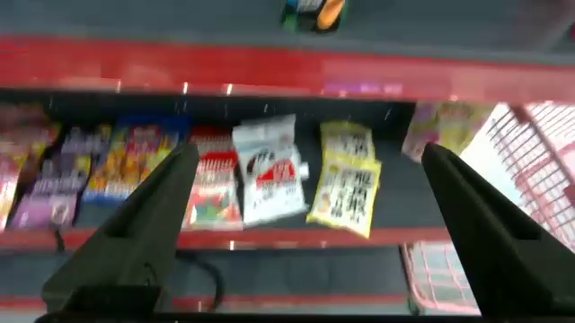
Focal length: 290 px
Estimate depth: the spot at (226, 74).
0.28 metres.
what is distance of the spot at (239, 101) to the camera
0.72 metres.
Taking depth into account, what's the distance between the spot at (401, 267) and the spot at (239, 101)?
0.75 metres.
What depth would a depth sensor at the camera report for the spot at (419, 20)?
0.32 metres.
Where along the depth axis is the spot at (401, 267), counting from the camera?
0.99 metres.
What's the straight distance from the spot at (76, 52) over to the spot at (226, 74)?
0.13 metres.
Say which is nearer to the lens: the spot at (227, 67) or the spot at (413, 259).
The spot at (227, 67).
